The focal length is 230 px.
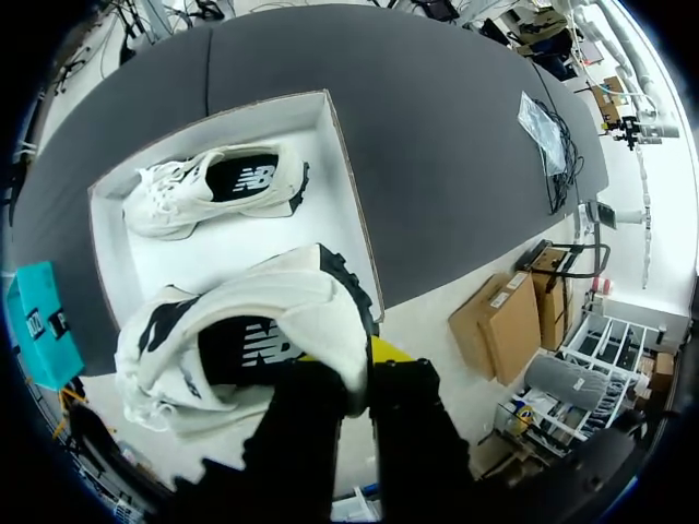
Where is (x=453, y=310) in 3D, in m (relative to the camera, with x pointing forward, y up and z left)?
(1.418, -0.359, -0.668)

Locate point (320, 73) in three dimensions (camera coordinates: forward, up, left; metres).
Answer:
(0.312, 0.328, 0.060)

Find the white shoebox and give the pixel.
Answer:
(340, 190)

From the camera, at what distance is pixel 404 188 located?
37.6 cm

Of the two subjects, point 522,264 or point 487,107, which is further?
point 522,264

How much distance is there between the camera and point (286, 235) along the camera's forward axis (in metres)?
0.326

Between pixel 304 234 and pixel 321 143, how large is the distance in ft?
0.455

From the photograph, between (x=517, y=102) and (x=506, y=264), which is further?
(x=506, y=264)

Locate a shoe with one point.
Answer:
(246, 329)

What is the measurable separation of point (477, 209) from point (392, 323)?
100.0 centimetres

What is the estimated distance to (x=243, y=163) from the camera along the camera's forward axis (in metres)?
0.259

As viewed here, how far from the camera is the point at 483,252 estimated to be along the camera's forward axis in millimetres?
446

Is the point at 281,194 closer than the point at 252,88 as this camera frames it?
Yes

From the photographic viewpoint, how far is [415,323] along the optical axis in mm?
1343

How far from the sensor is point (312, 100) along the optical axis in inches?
9.09

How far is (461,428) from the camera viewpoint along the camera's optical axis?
1.683m

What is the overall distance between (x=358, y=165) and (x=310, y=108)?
12.7 cm

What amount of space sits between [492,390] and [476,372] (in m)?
0.501

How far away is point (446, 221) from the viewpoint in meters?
0.406
